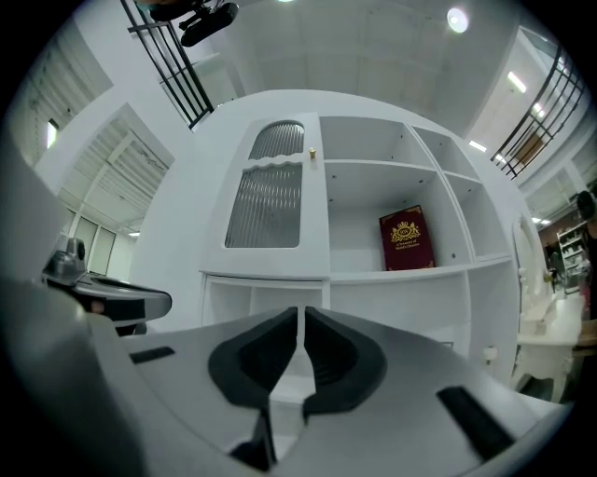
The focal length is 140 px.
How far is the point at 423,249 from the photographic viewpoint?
358 millimetres

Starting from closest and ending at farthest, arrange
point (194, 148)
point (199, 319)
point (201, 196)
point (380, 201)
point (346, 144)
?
point (199, 319)
point (380, 201)
point (346, 144)
point (201, 196)
point (194, 148)

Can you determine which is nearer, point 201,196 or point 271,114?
point 201,196

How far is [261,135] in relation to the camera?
46.1 cm

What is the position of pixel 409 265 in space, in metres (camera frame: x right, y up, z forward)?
(0.345, -0.089, 0.379)

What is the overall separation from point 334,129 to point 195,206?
0.871 metres

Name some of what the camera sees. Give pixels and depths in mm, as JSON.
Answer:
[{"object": "small knob", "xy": [312, 153], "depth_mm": 355}]

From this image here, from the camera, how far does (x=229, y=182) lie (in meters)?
0.377

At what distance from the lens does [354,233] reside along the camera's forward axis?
552 millimetres

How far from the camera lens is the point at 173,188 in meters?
0.861

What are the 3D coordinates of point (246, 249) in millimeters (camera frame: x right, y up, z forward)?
(-117, -26, 291)

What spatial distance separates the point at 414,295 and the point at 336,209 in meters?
0.478

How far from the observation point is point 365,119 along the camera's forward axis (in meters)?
0.477

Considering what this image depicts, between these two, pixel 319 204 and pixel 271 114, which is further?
pixel 271 114

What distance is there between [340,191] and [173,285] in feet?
3.007

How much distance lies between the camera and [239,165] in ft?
1.309

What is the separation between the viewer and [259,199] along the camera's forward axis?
0.346 meters

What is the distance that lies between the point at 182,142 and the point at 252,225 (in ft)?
5.837
